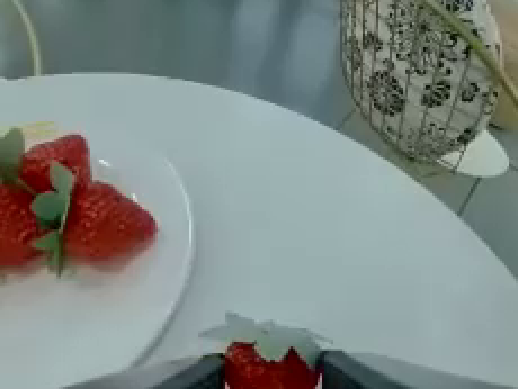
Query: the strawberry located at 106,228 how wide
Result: 3.4 centimetres
